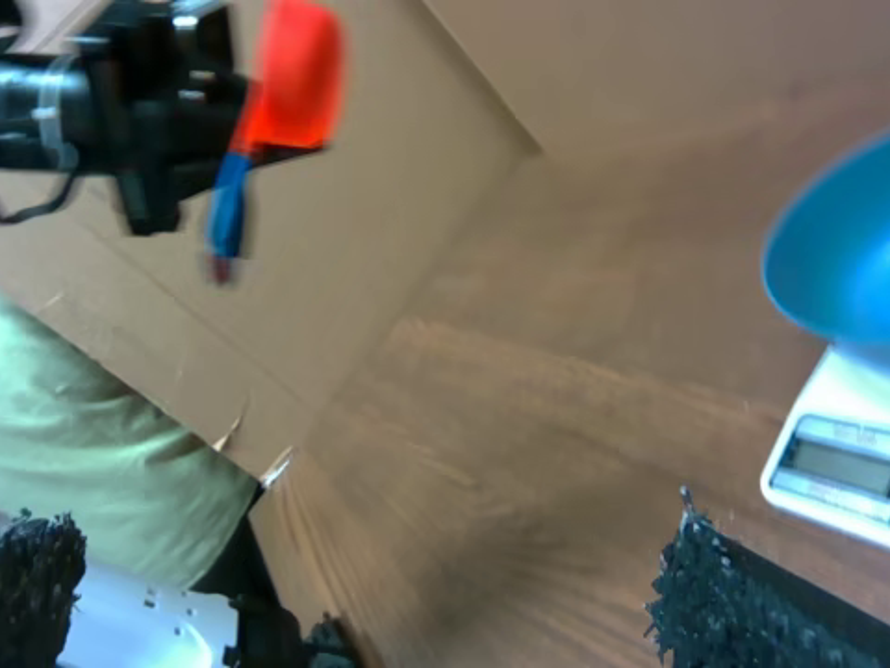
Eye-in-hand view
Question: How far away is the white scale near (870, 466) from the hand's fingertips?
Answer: Approx. 37.0 cm

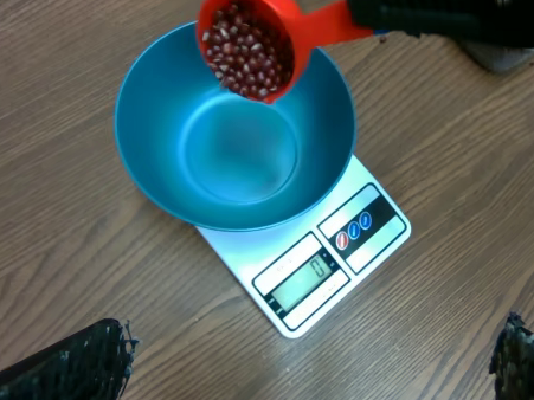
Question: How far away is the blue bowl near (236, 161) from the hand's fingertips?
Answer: Approx. 24.9 cm

